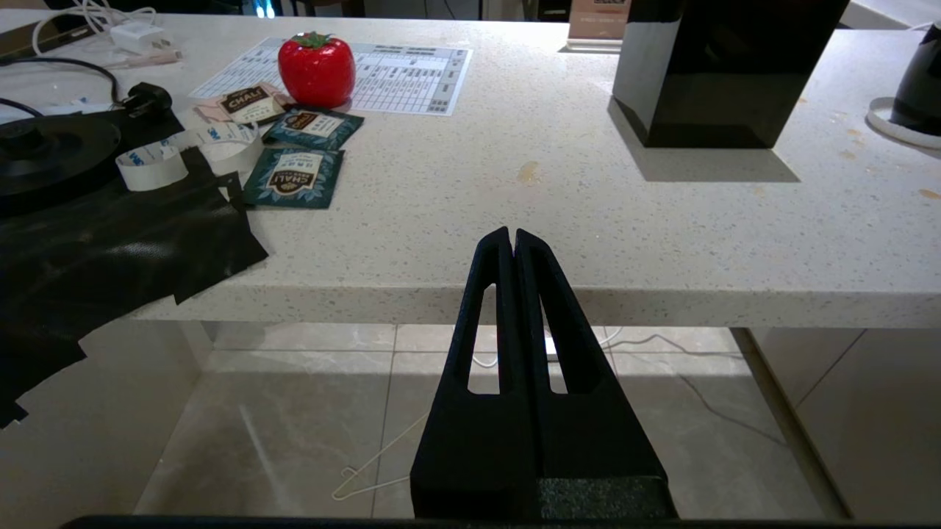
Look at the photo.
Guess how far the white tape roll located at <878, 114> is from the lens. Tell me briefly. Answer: The white tape roll located at <878, 114> sits about 52.6 centimetres away.
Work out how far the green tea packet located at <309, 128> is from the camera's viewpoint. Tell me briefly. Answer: Somewhere near 47.2 centimetres.
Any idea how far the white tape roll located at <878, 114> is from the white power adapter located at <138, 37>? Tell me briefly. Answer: Roughly 90.6 centimetres.
